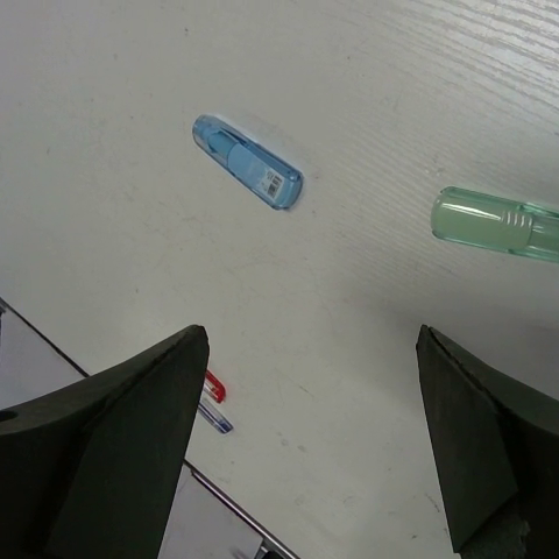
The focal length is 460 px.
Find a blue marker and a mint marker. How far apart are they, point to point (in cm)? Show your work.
Blue marker: at (247, 163), depth ~ 28.2 cm
Mint marker: at (523, 227), depth ~ 21.9 cm
Offset in the image plane ~ 15.2 cm
Depth offset = 28.2 - 21.9 = 6.3 cm
Total distance = sqrt(offset in the image plane**2 + depth offset**2) = sqrt(15.2**2 + 6.3**2) = 16.5 cm
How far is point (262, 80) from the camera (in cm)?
27.4
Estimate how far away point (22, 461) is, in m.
0.060
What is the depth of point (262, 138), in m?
0.285
